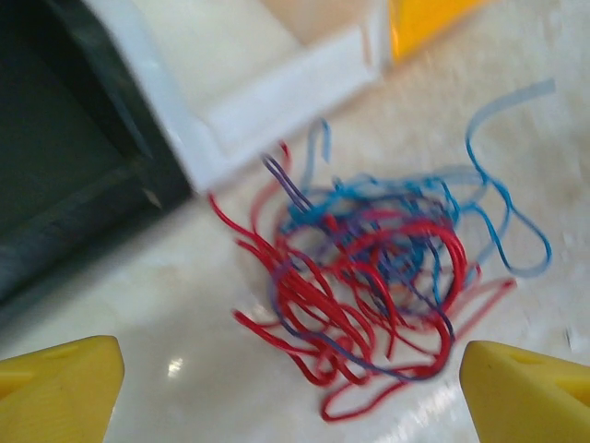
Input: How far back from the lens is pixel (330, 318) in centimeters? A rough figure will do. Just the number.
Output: 15
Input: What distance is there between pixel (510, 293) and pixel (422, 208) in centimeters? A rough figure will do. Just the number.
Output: 7
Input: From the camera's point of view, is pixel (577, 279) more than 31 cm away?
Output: No.
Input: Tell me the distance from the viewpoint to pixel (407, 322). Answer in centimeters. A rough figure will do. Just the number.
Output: 18
